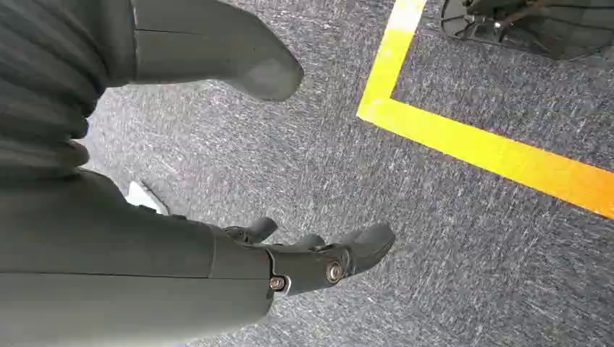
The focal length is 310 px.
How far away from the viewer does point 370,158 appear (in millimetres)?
660

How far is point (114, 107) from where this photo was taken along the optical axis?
1371mm

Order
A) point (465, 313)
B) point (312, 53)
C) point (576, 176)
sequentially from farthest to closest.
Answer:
point (312, 53)
point (465, 313)
point (576, 176)

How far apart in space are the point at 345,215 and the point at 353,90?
0.277 m

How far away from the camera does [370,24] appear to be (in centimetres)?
64.3

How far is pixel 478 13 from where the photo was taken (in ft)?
1.603

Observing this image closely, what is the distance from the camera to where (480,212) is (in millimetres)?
540

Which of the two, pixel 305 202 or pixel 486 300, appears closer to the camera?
pixel 486 300

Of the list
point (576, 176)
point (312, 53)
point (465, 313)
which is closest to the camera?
point (576, 176)

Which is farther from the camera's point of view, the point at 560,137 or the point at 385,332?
the point at 385,332

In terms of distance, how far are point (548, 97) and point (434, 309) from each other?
0.418 m

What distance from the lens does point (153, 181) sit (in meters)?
1.221

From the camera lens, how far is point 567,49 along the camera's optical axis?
450 millimetres

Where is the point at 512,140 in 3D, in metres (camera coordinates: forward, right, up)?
(0.503, 0.332, 0.057)

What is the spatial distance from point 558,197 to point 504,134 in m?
0.123

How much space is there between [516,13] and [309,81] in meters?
0.427

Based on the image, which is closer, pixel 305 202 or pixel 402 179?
pixel 402 179

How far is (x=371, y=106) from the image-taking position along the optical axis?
0.653 m

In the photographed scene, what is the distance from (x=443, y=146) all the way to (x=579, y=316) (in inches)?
12.95

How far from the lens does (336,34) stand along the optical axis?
0.693m

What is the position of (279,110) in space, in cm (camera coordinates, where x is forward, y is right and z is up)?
(81.1, -7.4, 16.8)

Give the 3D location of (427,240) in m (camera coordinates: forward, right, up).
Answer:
(0.597, 0.229, -0.124)

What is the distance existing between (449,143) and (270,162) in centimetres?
44.9
